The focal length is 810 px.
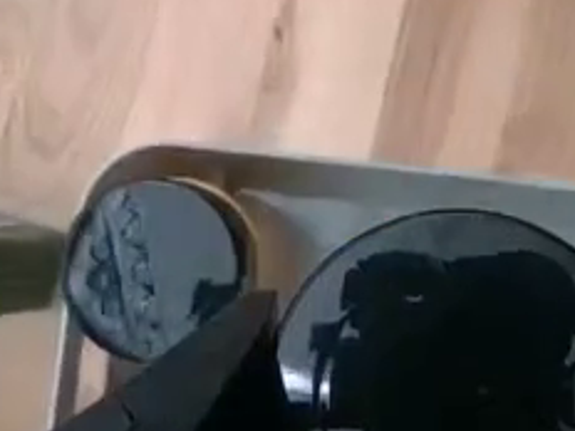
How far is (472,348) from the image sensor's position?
8.4cm

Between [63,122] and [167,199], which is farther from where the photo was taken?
[63,122]

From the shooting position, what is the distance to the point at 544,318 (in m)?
0.084

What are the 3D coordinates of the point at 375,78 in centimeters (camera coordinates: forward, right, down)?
(30.3, 3.4, -5.2)

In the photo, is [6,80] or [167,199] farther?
[6,80]

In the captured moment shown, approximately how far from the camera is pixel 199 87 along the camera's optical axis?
0.311 meters

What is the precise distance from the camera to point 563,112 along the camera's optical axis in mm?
293

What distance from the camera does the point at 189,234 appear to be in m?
0.192

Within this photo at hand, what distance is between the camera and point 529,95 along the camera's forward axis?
29.5 cm

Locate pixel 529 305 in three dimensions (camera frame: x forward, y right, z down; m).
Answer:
(0.084, 0.026, 0.010)

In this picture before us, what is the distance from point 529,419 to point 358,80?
232 millimetres

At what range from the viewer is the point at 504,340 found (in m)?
0.084

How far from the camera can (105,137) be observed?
1.036 feet

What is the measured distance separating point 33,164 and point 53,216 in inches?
0.85

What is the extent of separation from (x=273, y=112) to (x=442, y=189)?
0.071 meters

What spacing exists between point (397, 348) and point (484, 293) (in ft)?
0.036

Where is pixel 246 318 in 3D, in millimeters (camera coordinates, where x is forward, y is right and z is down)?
(95, -4, 12)

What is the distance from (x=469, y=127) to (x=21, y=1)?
0.594 feet

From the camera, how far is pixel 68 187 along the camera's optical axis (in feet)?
1.040

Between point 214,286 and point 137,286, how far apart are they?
0.018 m
